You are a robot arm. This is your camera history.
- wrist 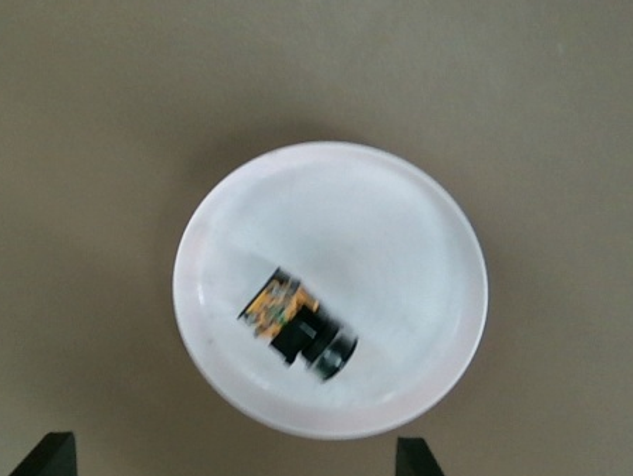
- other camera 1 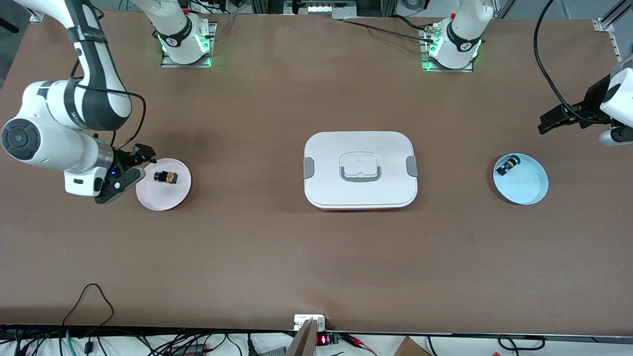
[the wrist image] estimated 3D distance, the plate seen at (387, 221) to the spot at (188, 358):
15.9 centimetres
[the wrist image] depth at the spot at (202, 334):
34.0 centimetres
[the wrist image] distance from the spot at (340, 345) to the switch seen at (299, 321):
2.8 centimetres
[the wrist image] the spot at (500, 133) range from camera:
31.0 centimetres
